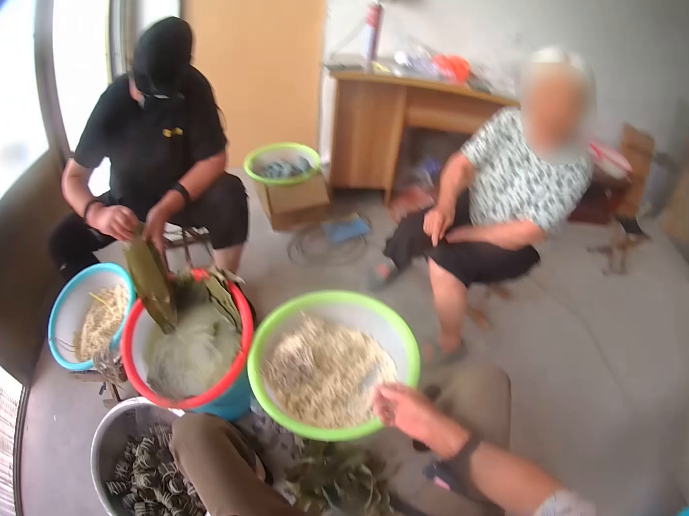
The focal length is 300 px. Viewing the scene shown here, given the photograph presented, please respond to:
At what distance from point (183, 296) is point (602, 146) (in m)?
2.14

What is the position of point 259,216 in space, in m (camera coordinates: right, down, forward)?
(-0.400, -0.195, 1.382)

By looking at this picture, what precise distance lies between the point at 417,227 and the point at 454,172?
0.696ft

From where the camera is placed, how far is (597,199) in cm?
187.2

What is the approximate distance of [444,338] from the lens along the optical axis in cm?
91.8

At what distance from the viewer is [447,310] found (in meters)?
0.85

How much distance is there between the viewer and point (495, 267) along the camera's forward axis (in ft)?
2.73

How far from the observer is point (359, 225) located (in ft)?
4.95

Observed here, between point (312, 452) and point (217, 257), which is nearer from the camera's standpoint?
point (312, 452)

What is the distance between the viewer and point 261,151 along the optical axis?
1.51 m

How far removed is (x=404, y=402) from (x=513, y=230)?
1.951ft

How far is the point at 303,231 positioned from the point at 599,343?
5.142 ft

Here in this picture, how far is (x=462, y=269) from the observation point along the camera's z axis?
2.776 ft

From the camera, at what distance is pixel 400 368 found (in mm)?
675

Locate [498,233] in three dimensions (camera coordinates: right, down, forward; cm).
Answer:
(44.6, -7.5, 79.8)

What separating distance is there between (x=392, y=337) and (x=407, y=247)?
358 millimetres

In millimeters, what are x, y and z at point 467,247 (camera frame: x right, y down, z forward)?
(366, -32, 852)

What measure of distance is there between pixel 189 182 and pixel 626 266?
2.42m

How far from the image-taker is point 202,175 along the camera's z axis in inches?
31.66
